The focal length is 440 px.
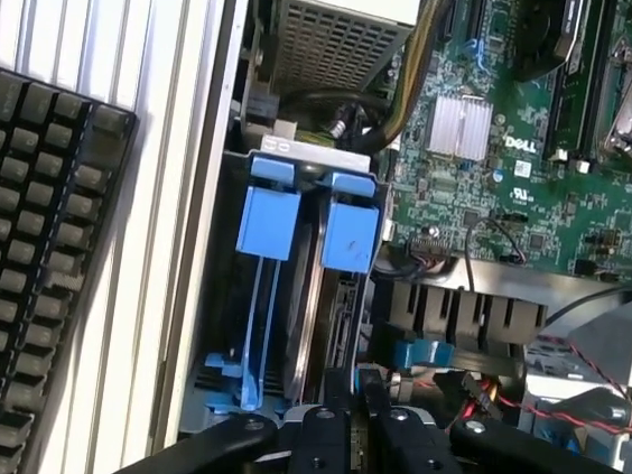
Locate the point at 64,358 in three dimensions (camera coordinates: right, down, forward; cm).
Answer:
(-17.6, 8.5, 30.6)

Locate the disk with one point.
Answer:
(340, 307)

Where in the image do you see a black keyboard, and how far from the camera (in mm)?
(29,253), 277 mm

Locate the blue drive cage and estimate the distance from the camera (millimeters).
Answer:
[223,375], 224 millimeters

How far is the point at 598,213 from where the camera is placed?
0.352 m

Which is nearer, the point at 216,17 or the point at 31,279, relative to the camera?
the point at 31,279

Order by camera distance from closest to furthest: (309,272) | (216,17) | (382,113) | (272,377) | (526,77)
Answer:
(309,272) < (272,377) < (382,113) < (526,77) < (216,17)

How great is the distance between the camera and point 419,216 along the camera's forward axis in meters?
0.329

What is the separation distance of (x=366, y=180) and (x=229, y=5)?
81 mm

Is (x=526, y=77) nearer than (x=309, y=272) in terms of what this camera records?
No

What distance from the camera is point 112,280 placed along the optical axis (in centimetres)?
31.8

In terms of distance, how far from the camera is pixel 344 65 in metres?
0.220

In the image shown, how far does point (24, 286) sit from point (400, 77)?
0.864 feet

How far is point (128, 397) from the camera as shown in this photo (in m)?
0.322

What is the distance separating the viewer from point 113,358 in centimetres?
31.9

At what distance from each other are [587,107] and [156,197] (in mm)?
334

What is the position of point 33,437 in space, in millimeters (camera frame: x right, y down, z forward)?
(-193, 137, 295)

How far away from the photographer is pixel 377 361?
0.826 feet

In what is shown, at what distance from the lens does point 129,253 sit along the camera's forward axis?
319mm

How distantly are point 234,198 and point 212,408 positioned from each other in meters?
0.096
